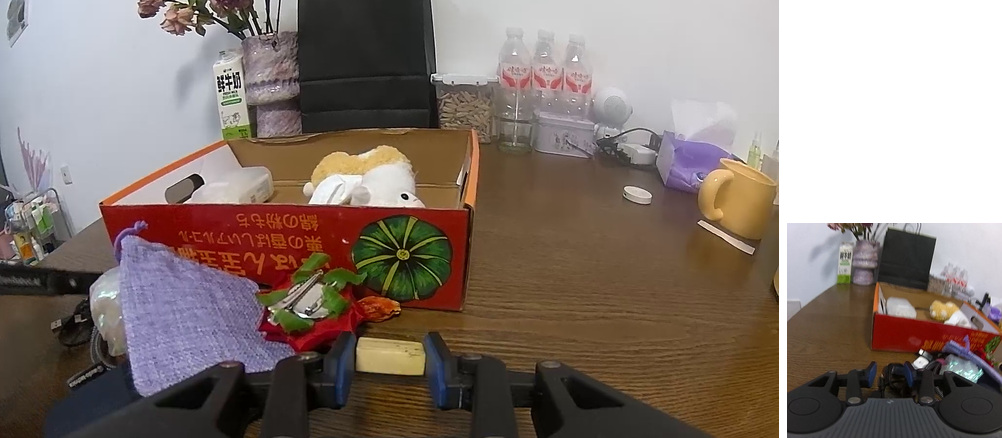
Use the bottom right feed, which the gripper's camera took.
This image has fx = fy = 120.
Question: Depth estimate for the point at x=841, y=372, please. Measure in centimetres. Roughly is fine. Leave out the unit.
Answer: 16

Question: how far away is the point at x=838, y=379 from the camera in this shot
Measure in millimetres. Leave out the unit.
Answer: 85

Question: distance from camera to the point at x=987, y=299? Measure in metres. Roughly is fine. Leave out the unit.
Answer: 0.75

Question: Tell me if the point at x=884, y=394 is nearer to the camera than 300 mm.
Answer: yes

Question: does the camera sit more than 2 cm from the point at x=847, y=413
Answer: yes

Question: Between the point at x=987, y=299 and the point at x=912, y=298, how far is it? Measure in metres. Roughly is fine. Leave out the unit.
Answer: 0.78

